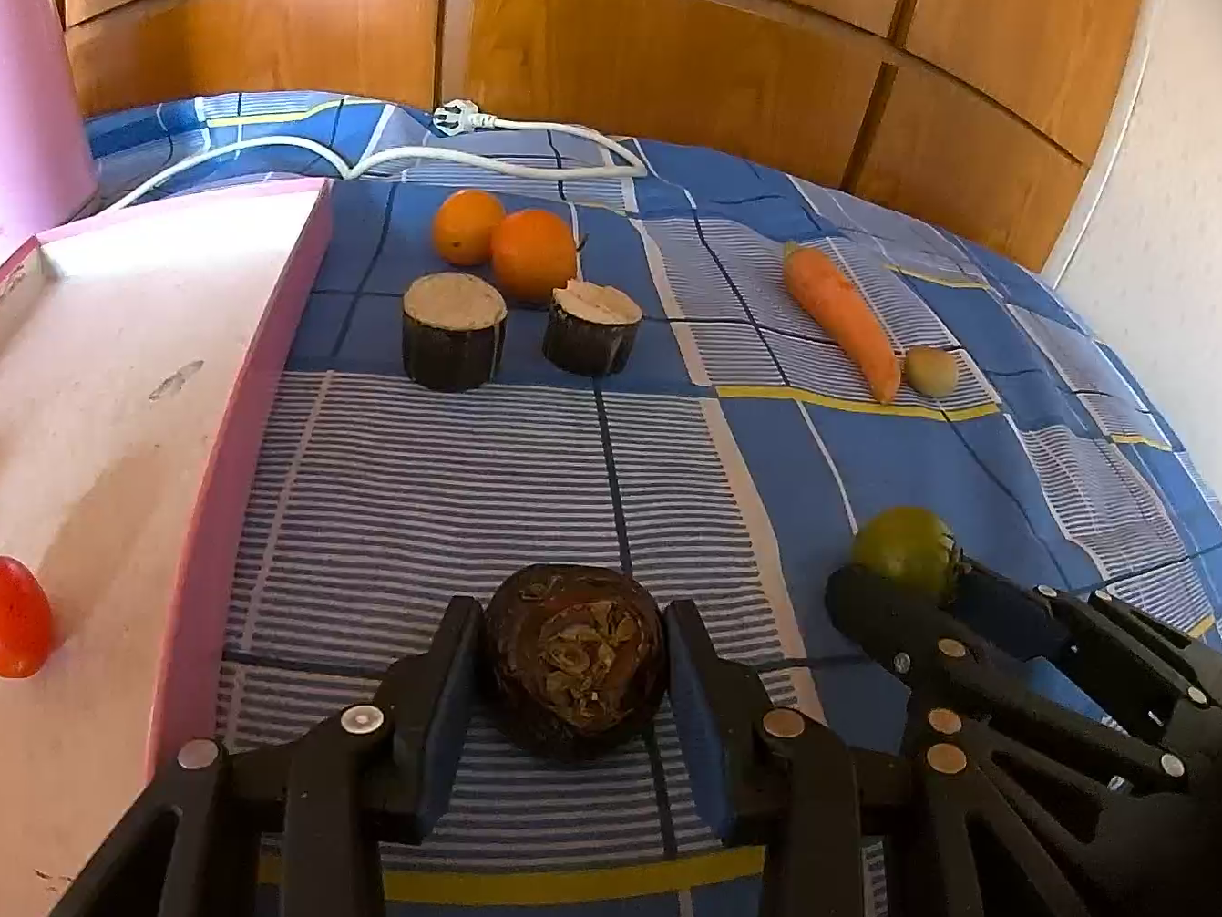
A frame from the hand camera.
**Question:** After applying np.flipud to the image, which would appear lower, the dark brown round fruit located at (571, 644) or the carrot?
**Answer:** The carrot.

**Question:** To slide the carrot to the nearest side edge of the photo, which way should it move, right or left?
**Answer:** Right.

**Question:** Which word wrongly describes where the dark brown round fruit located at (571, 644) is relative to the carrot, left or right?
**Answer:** Right.

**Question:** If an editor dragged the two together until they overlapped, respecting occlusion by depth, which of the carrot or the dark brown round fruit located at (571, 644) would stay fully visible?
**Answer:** The dark brown round fruit.

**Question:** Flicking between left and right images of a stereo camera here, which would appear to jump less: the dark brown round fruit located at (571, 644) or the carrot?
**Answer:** The carrot.

